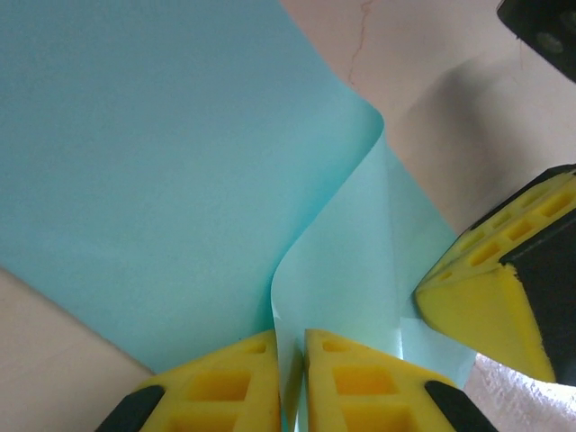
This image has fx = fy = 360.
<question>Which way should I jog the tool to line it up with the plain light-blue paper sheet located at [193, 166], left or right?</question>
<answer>left</answer>
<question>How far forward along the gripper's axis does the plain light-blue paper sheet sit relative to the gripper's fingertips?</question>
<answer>about 0.7 in</answer>
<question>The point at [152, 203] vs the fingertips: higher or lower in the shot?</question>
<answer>higher</answer>
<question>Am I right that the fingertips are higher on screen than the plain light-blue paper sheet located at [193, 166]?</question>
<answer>no</answer>
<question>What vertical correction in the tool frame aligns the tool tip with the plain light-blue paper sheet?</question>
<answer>up 1.7 in</answer>
